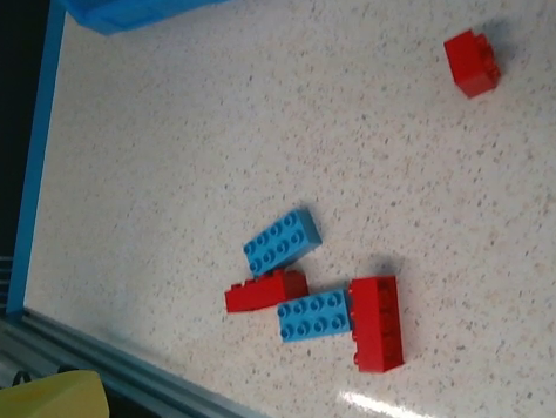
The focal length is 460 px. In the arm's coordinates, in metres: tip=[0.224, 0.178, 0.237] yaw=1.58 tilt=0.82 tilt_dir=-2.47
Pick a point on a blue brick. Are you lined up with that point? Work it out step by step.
Blue brick: at (318, 315)
Going straight down, the gripper lands at: (534, 323)
Offset right in the image: about -0.148 m
Offset up in the image: about 0.003 m
Image right, in the arm's axes = (cos(yaw), sin(yaw)) = (cos(1.58), sin(1.58)) = (-0.009, 1.000)
Image up, in the arm's axes = (-sin(yaw), cos(yaw)) = (-1.000, -0.009)
Move = offset right * image right + offset up * image up = -0.148 * (-0.009, 1.000) + 0.003 * (-1.000, -0.009) = (-0.002, -0.148) m
Goal = tip + move = (0.224, 0.178) + (-0.002, -0.148) = (0.222, 0.030) m
Distance to move = sqrt((-0.002)^2 + (-0.148)^2) = 0.148 m
Lined up (within 0.02 m)? 0.148 >= 0.02, so no
